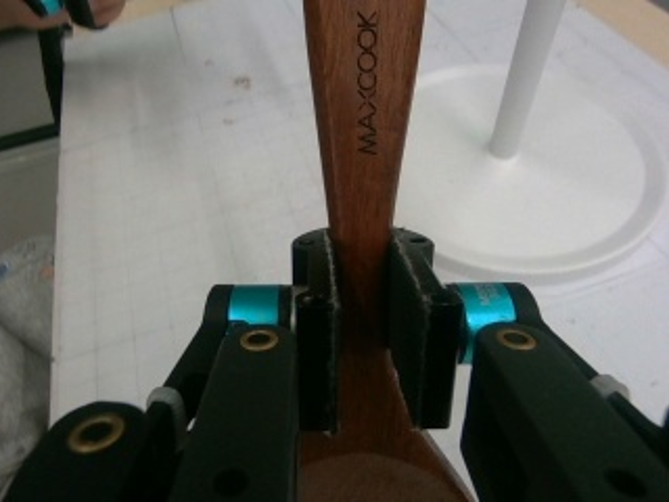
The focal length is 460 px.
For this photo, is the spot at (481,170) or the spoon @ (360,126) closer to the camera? Pretty sure it's the spoon @ (360,126).
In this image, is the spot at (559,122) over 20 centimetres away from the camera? Yes.
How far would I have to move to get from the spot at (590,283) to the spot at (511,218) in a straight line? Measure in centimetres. They're about 5.8 centimetres apart.
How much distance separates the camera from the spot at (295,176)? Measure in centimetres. It's about 33.9 centimetres away.
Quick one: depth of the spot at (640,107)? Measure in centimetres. Around 35.9 centimetres.
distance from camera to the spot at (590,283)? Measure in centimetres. It's about 27.3 centimetres away.
